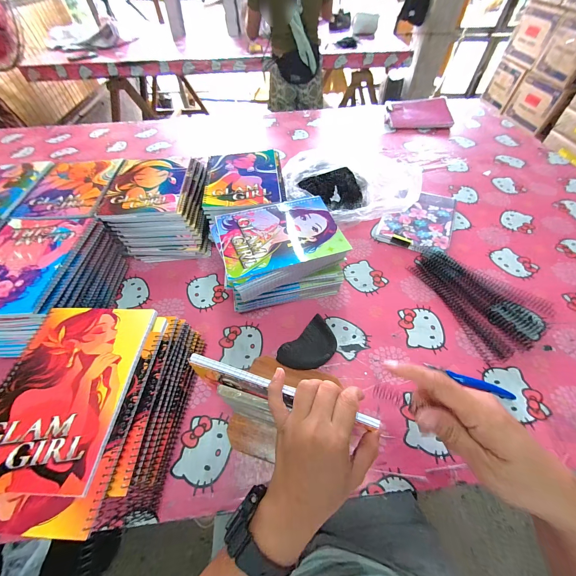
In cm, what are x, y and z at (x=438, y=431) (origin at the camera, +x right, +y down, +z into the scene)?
(11.8, 11.3, 19.7)

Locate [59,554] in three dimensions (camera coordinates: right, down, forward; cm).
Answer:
(-60.5, 70.4, 66.1)

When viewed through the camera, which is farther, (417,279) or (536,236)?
(536,236)

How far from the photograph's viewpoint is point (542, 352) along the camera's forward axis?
0.411 meters

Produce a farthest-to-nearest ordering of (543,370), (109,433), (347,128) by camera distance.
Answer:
(347,128)
(543,370)
(109,433)

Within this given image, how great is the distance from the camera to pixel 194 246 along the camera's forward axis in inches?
20.75

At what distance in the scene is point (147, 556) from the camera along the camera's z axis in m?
0.876

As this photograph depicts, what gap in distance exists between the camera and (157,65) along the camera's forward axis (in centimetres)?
159.6

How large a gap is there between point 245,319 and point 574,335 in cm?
57.2

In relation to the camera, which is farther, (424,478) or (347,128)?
(347,128)

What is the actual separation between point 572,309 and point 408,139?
0.692 meters

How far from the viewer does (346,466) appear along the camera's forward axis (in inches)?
8.34

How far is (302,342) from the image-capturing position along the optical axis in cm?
41.8

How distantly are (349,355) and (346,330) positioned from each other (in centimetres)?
4.7

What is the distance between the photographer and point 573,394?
0.374 metres

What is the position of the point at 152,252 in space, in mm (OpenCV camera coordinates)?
(-293, -78, 540)

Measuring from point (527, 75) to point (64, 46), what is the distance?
129.27 inches

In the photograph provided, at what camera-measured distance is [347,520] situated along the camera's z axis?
1.278ft

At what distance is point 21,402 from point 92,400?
80mm

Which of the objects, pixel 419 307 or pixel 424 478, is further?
pixel 419 307

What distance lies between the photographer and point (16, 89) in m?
1.535

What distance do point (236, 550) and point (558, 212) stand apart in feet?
3.008

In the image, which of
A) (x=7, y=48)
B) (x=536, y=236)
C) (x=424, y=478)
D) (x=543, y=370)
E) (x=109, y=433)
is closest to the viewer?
(x=109, y=433)
